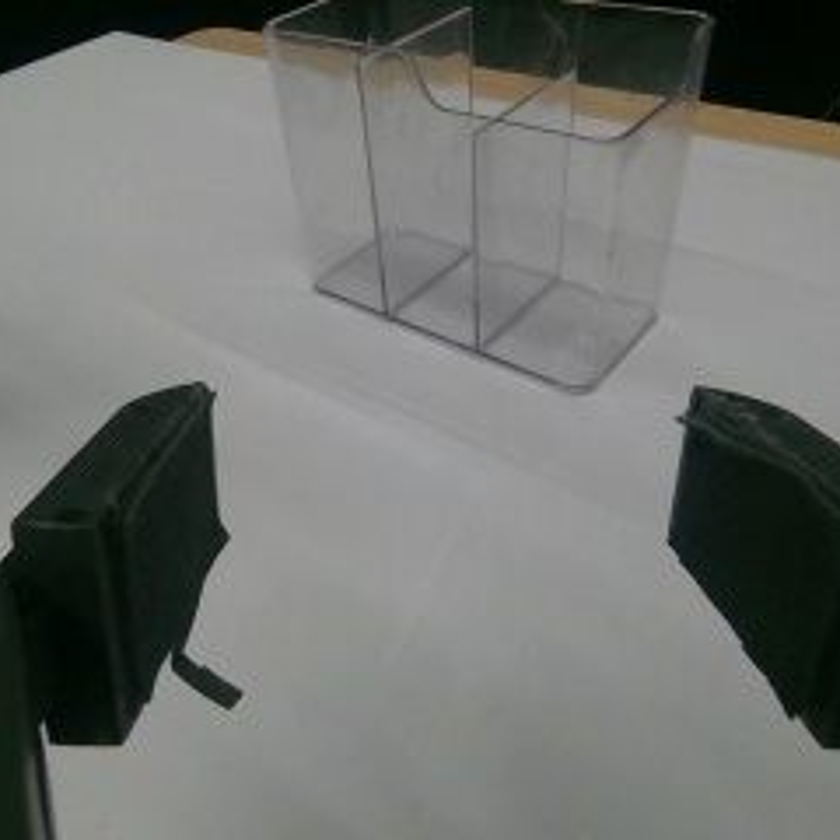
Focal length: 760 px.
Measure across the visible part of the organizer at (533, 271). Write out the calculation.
Real span ≈ 13.1 cm
Edges: (296, 185), (677, 201)
Apparent span = √((677 − 296)² + (201 − 185)²) = 381 px
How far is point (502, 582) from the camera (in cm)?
20.3
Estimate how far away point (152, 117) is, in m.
0.470
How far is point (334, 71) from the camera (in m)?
0.236
